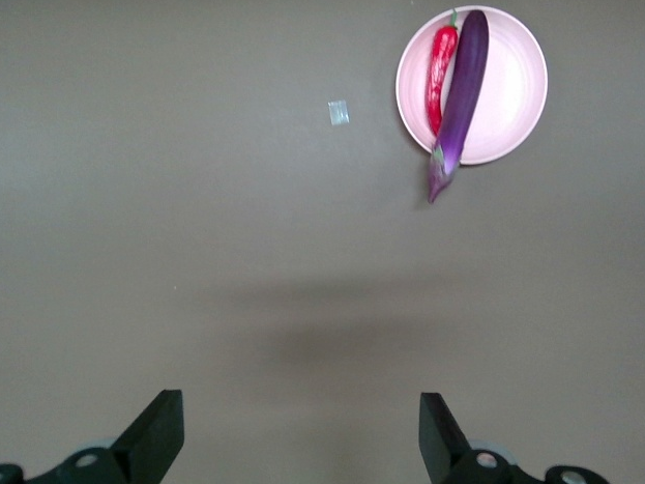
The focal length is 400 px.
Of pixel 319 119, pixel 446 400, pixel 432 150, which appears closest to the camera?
pixel 432 150

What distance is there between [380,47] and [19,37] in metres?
0.502

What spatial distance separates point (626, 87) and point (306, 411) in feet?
2.114

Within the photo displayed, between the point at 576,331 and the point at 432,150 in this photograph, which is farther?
the point at 576,331

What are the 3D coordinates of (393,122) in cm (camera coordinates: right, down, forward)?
(9.9, -16.5, 55.5)

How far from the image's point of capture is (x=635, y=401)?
0.583m

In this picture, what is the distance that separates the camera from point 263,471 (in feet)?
2.053

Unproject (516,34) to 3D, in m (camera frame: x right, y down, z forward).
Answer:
(0.252, -0.269, 0.517)

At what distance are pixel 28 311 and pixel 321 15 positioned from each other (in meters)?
0.614

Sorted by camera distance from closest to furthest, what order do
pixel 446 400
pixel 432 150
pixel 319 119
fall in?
pixel 432 150
pixel 319 119
pixel 446 400

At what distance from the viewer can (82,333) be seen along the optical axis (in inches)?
24.17

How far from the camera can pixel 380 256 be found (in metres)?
0.578

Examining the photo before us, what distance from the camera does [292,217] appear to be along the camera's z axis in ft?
1.894

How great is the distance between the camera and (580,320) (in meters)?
0.574

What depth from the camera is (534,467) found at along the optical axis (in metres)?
0.602

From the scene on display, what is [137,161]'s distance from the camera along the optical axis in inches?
22.79

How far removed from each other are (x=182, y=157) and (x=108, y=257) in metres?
0.189

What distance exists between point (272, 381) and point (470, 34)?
0.550 meters

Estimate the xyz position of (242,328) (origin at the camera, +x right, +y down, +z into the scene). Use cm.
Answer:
(-11.9, 12.9, 60.0)

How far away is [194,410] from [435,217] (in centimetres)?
47.0

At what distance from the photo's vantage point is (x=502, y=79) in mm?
537

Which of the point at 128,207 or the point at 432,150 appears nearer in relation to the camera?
the point at 432,150

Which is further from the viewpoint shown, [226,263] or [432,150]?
[226,263]
